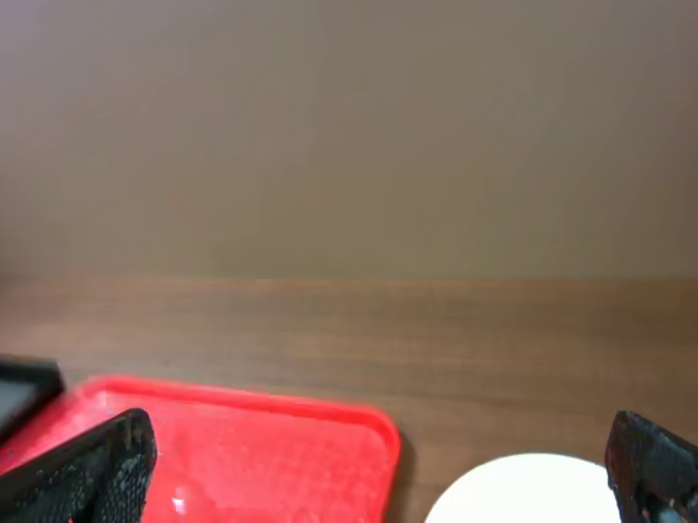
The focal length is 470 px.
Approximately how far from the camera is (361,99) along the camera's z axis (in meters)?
0.574

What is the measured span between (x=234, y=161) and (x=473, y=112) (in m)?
0.333

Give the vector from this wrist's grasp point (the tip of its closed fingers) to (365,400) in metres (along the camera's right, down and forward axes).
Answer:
(0.012, 0.110, 0.396)

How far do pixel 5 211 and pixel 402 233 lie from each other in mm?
704

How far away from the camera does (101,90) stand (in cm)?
67.5

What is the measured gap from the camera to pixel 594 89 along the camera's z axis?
0.496 metres

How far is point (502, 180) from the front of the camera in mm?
576

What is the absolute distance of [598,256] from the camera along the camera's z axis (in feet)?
1.934

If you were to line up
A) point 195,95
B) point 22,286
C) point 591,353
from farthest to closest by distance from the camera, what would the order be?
point 22,286, point 195,95, point 591,353

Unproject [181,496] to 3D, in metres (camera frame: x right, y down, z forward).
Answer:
(-0.148, 0.208, 0.427)

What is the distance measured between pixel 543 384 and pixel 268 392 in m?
0.292

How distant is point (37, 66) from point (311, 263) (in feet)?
1.549

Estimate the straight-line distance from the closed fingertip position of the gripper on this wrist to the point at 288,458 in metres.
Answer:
0.380

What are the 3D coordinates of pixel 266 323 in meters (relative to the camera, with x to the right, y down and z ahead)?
(-0.110, 0.084, 0.648)

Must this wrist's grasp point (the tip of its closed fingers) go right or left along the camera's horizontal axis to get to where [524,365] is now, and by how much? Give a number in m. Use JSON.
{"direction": "right", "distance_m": 0.182}

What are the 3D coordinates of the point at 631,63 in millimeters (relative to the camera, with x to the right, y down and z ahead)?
(299, -210, 474)

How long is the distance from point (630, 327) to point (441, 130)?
31.8 centimetres

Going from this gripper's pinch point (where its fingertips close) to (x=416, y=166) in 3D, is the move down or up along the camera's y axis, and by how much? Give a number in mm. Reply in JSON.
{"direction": "up", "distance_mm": 156}

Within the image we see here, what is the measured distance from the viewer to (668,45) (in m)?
0.457

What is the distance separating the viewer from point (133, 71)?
0.644 meters

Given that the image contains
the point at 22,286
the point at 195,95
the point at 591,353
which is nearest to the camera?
the point at 591,353

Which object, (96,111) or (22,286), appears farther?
(22,286)

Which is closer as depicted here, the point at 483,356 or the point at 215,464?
the point at 215,464

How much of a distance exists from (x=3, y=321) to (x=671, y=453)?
937 mm

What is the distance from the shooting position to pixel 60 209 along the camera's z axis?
32.18 inches

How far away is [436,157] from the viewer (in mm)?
584

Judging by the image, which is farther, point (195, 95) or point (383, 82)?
point (195, 95)
